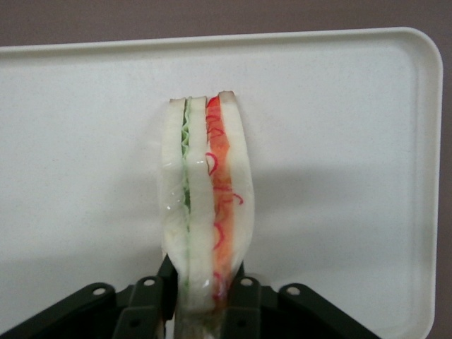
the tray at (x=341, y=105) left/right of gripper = right
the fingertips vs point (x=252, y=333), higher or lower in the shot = higher
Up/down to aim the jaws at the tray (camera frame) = up
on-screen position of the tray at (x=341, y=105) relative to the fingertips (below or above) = above
